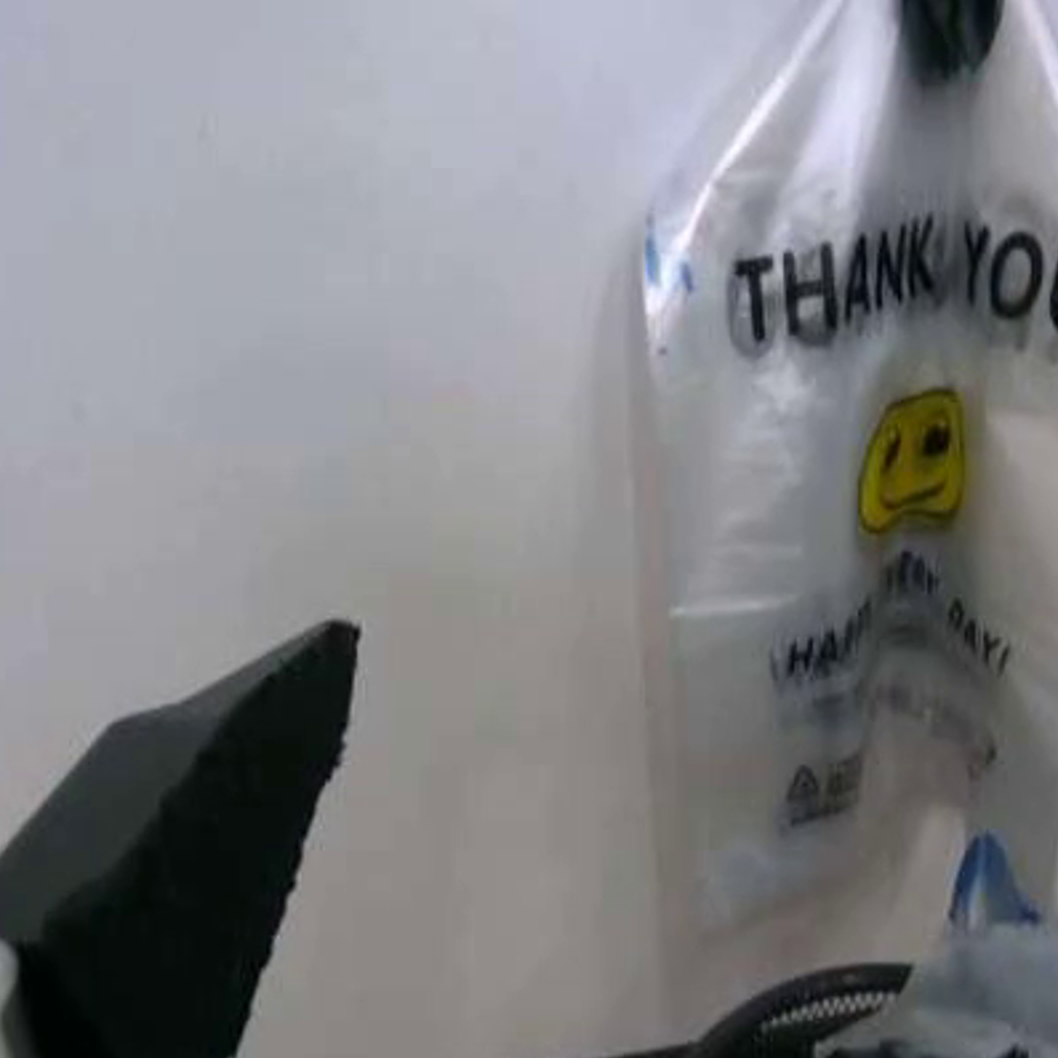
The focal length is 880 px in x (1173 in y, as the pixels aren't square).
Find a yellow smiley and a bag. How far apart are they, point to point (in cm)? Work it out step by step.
Yellow smiley: pixel (915, 457), depth ~ 48.9 cm
Bag: pixel (915, 377), depth ~ 46.7 cm
Gap in the image plane ~ 2.9 cm
Depth gap = 48.9 - 46.7 = 2.2 cm
Distance = sqrt(gap in the image plane**2 + depth gap**2) = sqrt(2.9**2 + 2.2**2) = 3.6 cm
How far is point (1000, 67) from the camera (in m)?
0.402
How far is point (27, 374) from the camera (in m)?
0.385
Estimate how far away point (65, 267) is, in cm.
37.6
